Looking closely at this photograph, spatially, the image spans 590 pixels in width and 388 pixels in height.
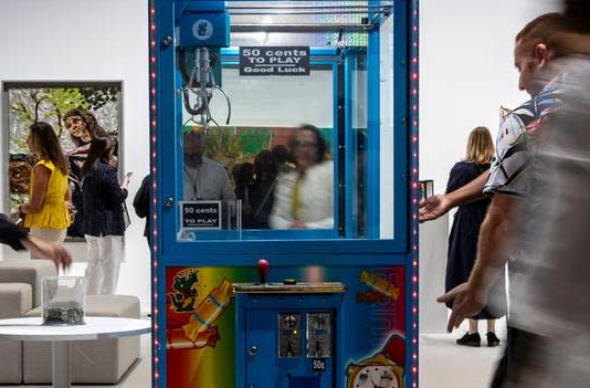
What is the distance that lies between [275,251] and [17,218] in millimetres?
6860

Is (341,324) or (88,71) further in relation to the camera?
(88,71)

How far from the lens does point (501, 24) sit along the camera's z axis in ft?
30.0

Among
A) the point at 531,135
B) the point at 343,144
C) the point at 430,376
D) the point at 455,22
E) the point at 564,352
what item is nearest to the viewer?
the point at 564,352

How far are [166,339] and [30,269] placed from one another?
4.22m

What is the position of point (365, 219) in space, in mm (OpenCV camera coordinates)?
(228, 83, 3340)

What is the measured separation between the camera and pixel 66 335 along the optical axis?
320 centimetres

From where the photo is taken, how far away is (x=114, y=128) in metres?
9.58

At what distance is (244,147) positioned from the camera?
3245mm

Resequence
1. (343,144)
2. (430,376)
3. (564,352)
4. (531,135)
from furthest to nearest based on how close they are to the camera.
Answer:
(430,376)
(343,144)
(531,135)
(564,352)

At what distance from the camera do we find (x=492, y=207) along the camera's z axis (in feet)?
9.58

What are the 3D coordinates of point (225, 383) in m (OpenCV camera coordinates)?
(-0.22, 0.59, 3.18)

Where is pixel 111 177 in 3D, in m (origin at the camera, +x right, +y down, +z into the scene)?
(-1.46, -0.13, 8.14)

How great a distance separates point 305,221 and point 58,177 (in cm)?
494

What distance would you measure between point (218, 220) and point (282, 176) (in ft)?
0.86

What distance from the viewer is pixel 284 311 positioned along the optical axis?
3140 millimetres

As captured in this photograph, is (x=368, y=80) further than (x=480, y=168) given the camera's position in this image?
No

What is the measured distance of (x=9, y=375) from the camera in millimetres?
6318

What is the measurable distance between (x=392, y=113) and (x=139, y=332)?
1067 millimetres

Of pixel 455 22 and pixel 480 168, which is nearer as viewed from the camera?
pixel 480 168

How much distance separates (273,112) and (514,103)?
20.6 ft

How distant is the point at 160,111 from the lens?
10.2ft

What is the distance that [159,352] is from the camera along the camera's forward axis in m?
3.15
